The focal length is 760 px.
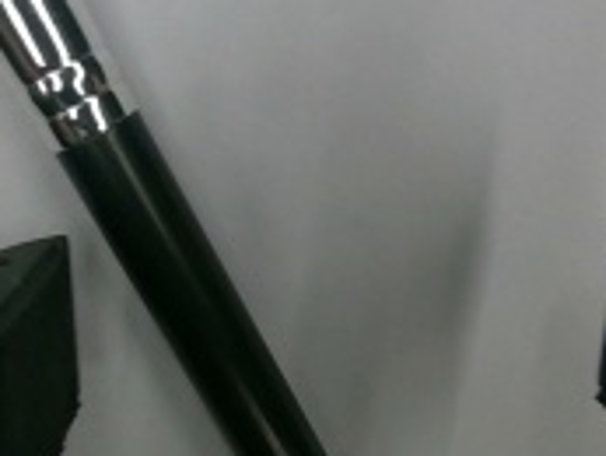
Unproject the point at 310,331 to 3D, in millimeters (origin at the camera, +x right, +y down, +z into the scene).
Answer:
(1, 16, 116)

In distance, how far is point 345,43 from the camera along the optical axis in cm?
10.8

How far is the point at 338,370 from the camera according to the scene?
0.12m

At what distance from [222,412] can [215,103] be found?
4.3cm

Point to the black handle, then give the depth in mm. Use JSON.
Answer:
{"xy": [183, 292], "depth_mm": 99}

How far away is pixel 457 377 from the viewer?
0.407 ft

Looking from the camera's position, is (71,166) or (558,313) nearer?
(71,166)

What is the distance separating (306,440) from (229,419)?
12 millimetres

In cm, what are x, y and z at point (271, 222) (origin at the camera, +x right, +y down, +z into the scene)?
(-0.5, -0.1, 11.1)

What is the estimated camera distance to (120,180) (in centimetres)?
9.4

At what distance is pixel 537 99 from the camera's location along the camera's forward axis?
0.12 meters

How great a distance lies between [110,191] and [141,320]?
0.02 metres

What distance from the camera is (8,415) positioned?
7.0 centimetres

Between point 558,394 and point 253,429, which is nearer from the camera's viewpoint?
point 253,429

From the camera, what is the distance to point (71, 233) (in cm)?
10.5

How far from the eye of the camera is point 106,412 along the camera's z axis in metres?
0.11

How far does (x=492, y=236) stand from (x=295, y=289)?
0.03m
